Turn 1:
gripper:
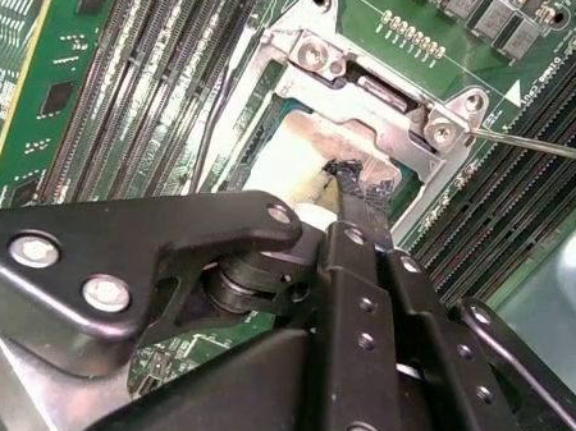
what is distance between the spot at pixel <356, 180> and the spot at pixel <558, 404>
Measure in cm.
8.6 cm
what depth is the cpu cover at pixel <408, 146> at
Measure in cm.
15.7 cm
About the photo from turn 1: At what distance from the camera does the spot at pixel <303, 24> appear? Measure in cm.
14.7 cm
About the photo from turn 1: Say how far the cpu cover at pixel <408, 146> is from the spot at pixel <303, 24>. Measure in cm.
4.8 cm
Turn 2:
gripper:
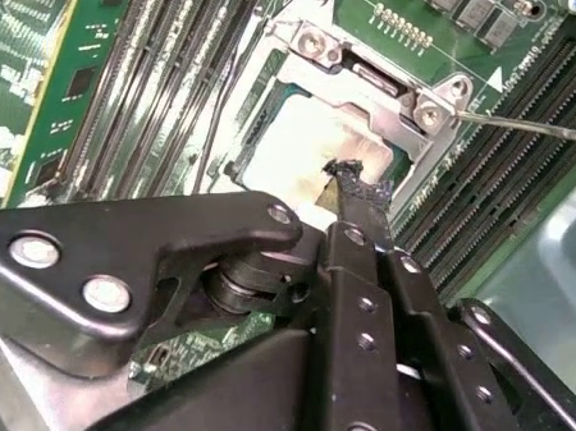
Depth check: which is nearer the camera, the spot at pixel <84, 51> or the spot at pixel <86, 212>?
The spot at pixel <86, 212>
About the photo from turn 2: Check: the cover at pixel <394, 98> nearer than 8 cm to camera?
No
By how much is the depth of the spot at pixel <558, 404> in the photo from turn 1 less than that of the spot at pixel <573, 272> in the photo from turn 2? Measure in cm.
8.1 cm
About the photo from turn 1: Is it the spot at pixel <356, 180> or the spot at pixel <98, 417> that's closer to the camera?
The spot at pixel <98, 417>
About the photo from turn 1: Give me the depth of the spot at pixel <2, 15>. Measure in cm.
14.9 cm
